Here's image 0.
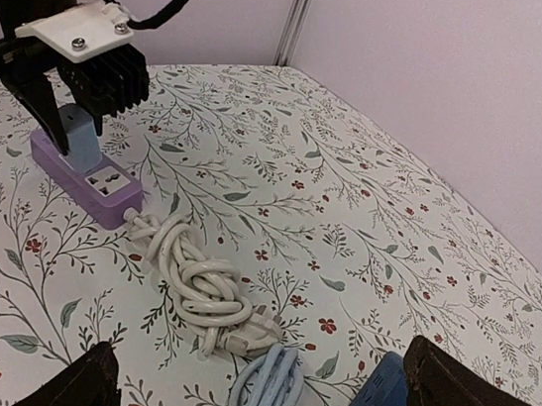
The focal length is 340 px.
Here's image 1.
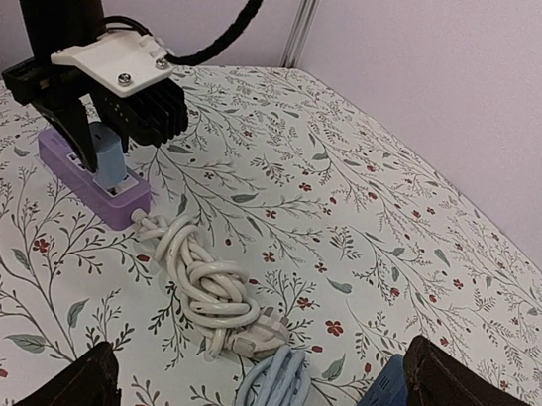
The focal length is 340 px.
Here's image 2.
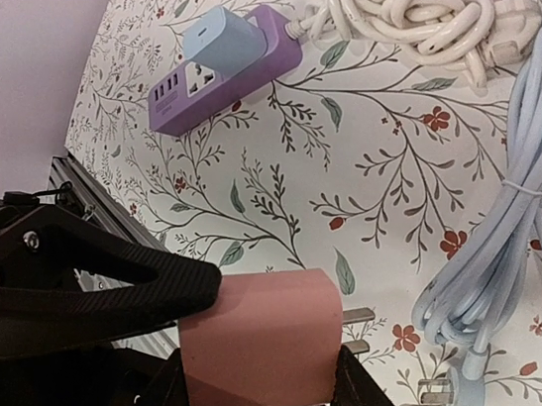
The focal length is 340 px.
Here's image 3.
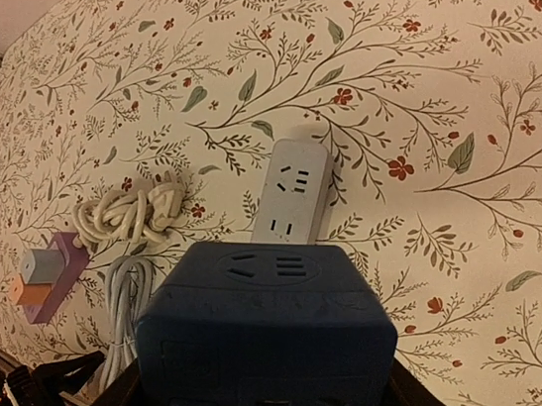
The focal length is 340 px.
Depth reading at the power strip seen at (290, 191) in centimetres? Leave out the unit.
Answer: 24.3
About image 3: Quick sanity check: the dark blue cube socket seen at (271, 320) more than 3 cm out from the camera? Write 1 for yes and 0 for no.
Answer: 1
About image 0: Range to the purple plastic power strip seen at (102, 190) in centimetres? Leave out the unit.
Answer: 28.4
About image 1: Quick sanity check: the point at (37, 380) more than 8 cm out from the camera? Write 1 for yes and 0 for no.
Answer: 1
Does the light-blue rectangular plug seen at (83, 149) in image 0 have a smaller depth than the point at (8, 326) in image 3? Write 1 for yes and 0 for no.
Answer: 1
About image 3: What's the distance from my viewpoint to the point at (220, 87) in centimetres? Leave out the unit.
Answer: 31.4
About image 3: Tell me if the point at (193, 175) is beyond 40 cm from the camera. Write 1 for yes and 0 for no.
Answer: 0
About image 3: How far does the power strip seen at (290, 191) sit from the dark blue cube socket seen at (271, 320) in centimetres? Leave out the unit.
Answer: 17.8
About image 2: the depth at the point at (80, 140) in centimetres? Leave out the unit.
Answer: 49.5
